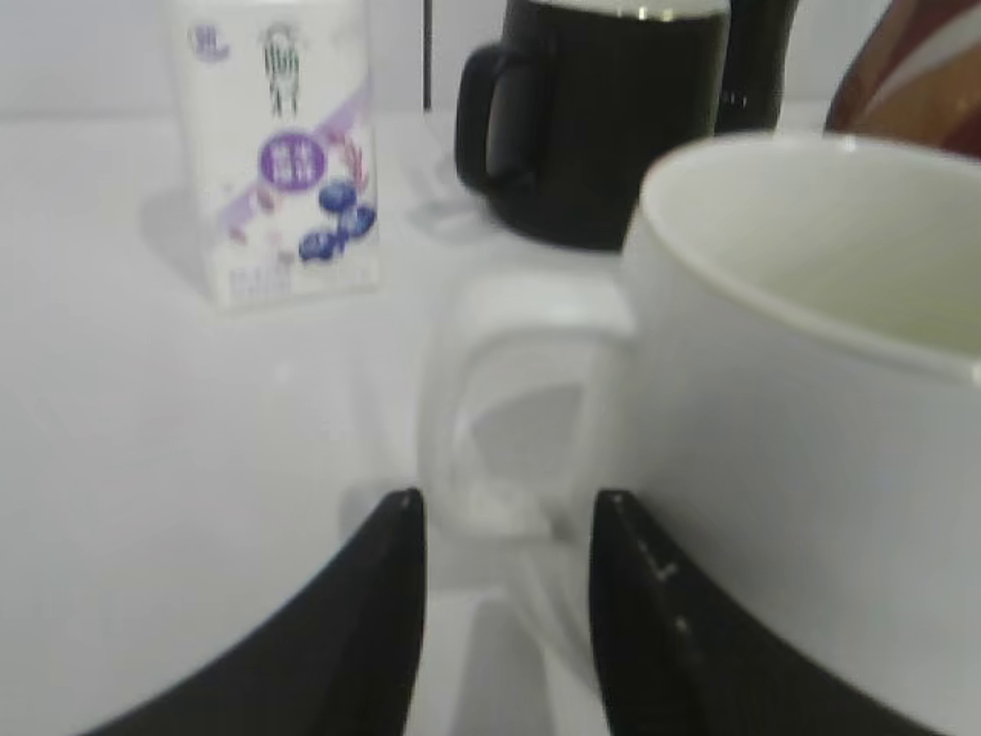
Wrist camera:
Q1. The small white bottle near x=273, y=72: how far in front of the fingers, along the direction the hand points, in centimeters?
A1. About 11.4cm, forward only.

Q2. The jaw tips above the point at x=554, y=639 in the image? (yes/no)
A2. Yes.

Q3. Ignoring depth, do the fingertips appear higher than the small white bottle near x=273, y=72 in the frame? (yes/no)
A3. No.

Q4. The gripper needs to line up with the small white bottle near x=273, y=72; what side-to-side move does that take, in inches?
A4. Probably 2.4in to the left.

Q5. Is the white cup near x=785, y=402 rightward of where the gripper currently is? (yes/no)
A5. yes

